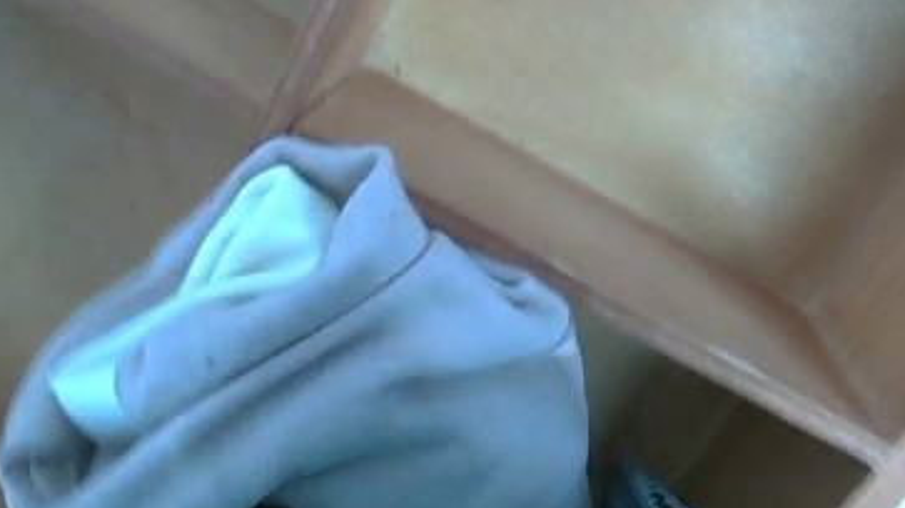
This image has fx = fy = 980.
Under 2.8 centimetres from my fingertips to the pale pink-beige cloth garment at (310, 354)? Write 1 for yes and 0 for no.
0
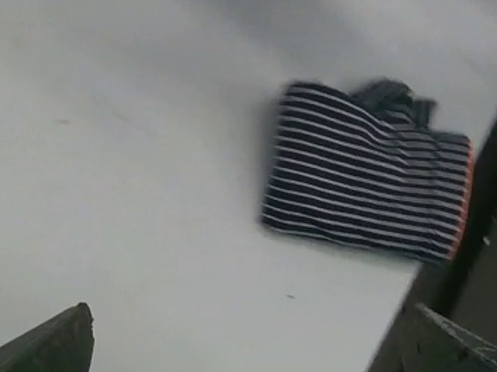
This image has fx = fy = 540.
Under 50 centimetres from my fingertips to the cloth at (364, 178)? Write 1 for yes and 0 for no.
1
